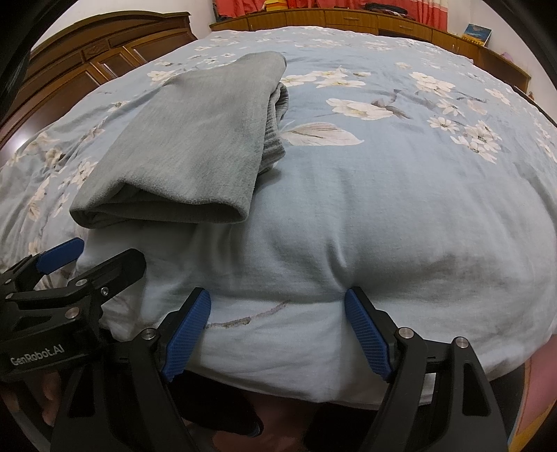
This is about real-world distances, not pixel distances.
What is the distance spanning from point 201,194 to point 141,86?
0.67 m

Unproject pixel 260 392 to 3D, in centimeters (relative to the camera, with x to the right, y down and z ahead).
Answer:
(-1.0, 8.4, 9.1)

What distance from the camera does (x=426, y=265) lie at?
8.5 centimetres

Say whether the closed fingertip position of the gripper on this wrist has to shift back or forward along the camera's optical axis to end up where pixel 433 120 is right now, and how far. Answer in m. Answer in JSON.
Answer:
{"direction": "forward", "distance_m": 0.026}

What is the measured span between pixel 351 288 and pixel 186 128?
5.34 inches

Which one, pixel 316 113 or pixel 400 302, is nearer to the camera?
pixel 400 302

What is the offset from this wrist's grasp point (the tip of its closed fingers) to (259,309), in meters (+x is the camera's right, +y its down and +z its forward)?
(-0.011, 0.001, -0.030)

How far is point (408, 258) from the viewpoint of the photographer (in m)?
0.09

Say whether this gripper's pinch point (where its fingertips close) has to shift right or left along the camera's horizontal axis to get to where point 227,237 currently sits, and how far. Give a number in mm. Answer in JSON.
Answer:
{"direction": "left", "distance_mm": 27}

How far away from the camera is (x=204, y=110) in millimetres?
126

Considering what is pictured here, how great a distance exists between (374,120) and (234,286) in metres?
0.16

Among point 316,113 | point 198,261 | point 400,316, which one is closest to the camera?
point 400,316

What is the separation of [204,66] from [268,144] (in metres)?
0.54

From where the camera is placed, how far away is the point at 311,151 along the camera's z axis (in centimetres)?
12.8

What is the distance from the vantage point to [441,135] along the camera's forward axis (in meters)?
0.14

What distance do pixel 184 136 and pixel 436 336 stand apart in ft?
0.57

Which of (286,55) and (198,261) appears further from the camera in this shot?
(286,55)

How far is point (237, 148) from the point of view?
0.282 ft

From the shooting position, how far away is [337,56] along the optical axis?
0.32 m

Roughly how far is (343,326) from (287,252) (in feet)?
0.15

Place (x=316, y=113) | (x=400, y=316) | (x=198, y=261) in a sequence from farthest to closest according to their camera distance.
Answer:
(x=316, y=113), (x=198, y=261), (x=400, y=316)

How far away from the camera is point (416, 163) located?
11.5 cm

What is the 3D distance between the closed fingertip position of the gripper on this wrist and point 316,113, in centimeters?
14.2

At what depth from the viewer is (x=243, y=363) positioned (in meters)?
0.09

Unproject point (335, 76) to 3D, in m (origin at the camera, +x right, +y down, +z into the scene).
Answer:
(0.081, -0.225, 0.238)

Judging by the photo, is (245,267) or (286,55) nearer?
(245,267)

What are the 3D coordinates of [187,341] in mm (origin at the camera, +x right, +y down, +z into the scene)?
(-39, 46, 77)
